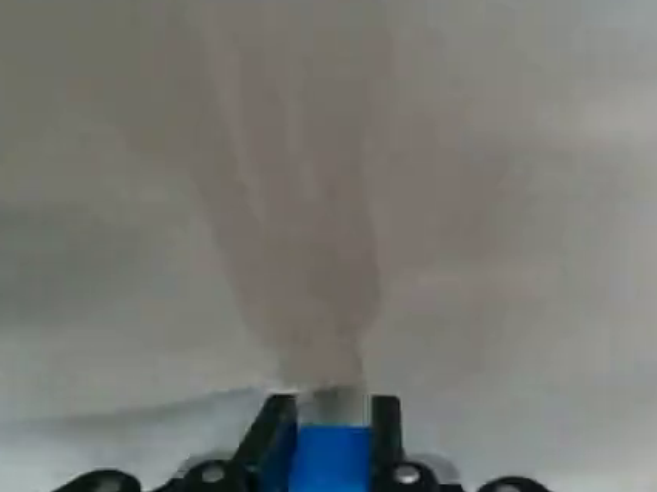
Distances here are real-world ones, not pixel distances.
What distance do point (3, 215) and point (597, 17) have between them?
139mm

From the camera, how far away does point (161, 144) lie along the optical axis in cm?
13.3

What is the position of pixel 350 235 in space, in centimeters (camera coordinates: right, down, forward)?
(0.6, -0.3, 14.5)

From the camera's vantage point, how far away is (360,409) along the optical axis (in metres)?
0.169

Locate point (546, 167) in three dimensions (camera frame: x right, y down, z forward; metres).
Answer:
(0.052, -0.019, 0.139)

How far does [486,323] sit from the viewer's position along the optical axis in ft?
0.521

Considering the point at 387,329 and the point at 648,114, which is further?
the point at 387,329

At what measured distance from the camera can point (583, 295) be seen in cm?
15.6

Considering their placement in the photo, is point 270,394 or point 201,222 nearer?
point 201,222

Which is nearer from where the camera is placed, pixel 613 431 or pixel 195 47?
pixel 195 47

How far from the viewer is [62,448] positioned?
0.172m

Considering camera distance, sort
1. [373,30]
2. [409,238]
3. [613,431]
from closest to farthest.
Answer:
[373,30] → [409,238] → [613,431]

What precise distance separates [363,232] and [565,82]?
0.189ft

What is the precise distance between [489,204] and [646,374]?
0.076 meters

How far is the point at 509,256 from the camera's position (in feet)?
0.491

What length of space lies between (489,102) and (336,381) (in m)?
0.084

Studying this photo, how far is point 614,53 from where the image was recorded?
0.420 feet

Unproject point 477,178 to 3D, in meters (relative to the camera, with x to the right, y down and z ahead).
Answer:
(0.035, -0.016, 0.140)

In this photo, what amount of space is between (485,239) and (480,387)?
47mm

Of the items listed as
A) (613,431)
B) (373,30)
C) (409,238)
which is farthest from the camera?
(613,431)

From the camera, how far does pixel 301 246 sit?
0.146 m

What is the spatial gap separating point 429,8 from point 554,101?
3.6 centimetres

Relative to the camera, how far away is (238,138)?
0.134m
